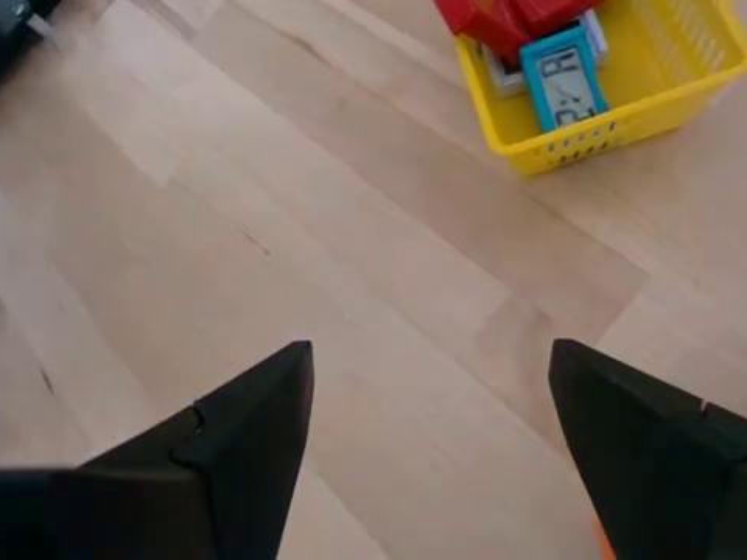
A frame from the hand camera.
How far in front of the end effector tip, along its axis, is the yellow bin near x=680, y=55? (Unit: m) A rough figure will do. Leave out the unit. 0.18
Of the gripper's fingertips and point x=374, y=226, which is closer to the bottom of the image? the gripper's fingertips
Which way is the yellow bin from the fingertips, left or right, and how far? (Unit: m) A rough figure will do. 0.13 to the right
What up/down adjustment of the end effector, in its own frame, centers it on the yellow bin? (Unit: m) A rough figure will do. 0.07 up
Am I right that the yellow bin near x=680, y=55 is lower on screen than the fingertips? no
